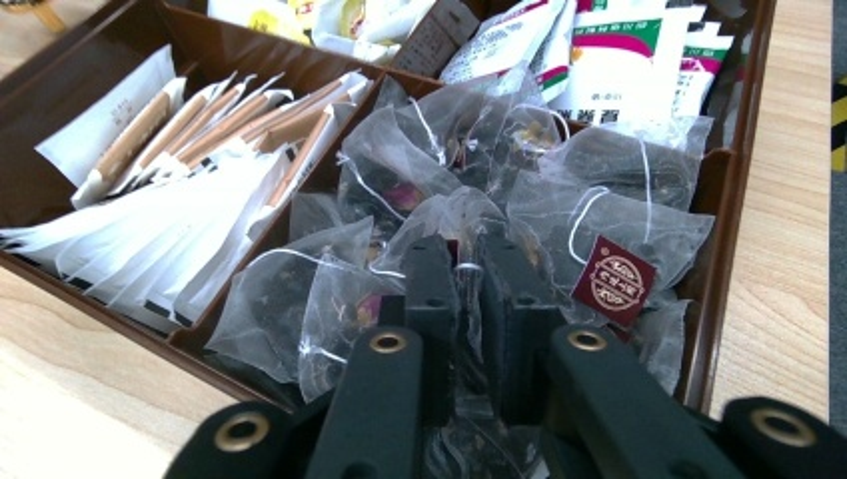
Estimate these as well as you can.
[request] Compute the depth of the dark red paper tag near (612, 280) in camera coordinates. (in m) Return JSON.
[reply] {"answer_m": 0.122}
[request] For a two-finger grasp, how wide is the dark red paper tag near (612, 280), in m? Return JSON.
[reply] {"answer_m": 0.019}
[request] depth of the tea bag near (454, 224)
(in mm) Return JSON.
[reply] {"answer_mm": 113}
